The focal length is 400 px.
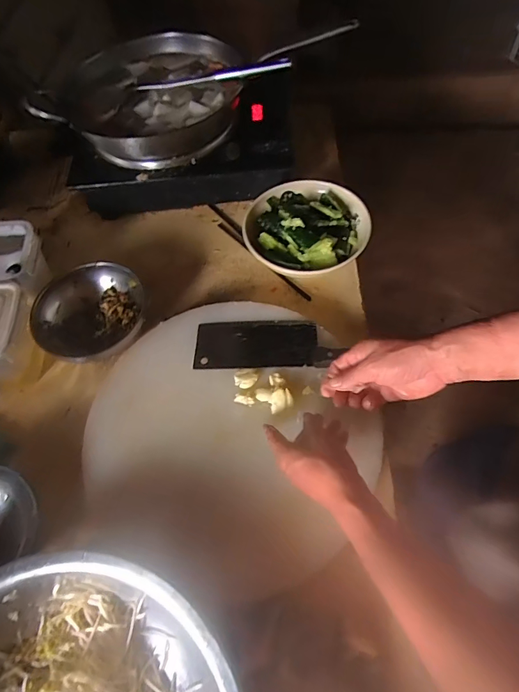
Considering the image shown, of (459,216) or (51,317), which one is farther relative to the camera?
(459,216)

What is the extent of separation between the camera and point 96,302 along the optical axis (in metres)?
0.688

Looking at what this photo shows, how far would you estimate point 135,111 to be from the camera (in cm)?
73.1

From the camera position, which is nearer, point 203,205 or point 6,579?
point 6,579

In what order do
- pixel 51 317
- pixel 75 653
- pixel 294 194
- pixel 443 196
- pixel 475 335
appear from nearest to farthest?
pixel 475 335 → pixel 75 653 → pixel 51 317 → pixel 294 194 → pixel 443 196

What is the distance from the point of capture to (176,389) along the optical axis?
556mm

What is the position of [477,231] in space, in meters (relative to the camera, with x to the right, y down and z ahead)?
(0.995, -0.524, 1.836)

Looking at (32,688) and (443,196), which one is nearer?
(32,688)

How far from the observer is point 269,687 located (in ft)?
1.319

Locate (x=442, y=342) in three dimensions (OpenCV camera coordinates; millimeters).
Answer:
(182, -3, 399)

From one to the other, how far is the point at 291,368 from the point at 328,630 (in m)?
0.308

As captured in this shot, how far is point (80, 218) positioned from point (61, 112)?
19.6cm

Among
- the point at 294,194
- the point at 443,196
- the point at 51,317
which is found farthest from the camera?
the point at 443,196

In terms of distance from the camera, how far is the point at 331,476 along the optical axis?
37.8 cm

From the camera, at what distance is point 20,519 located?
1.616 feet

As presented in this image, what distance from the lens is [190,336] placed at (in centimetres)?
60.6

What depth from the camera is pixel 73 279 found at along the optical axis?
644 mm

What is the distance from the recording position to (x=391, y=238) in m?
1.836

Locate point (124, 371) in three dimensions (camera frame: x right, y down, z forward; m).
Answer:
(-0.196, 0.038, 0.584)

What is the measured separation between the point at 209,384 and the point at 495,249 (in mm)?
1806

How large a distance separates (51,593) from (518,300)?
202.0cm

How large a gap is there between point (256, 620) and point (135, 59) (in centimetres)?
98.8

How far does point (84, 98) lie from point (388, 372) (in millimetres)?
774
